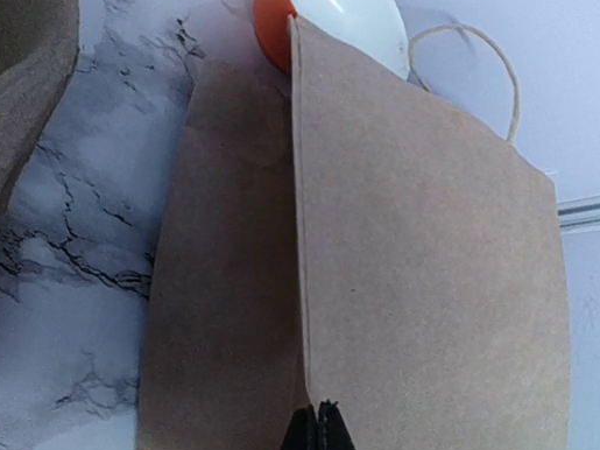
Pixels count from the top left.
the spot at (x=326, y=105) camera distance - 6.4 in.
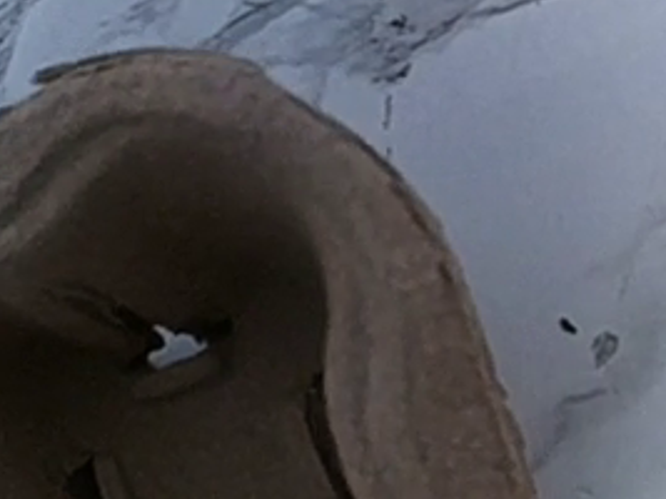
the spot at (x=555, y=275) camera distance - 5.5 in.
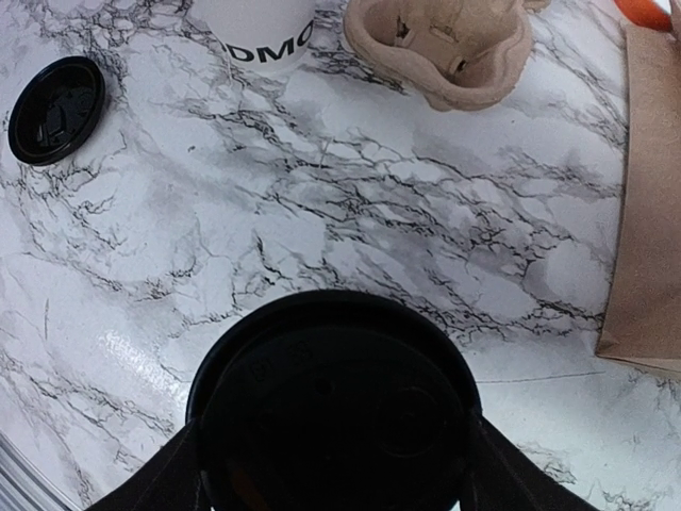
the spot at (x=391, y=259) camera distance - 8.3 in.
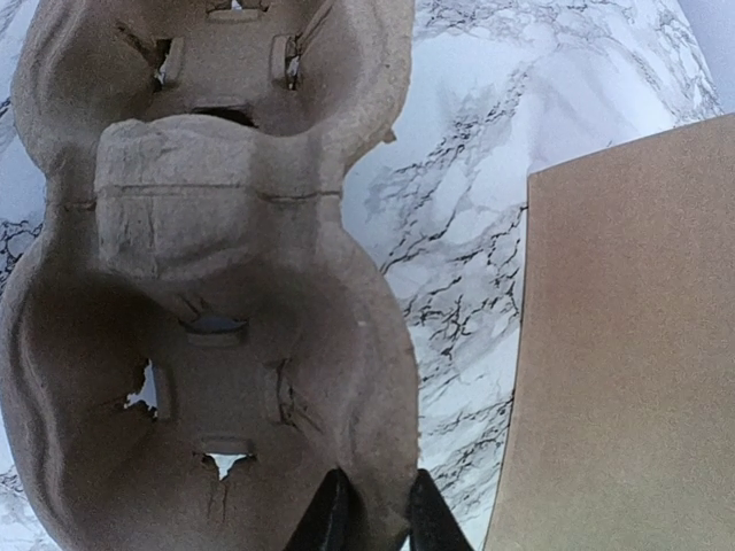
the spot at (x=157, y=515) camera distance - 3.5 in.
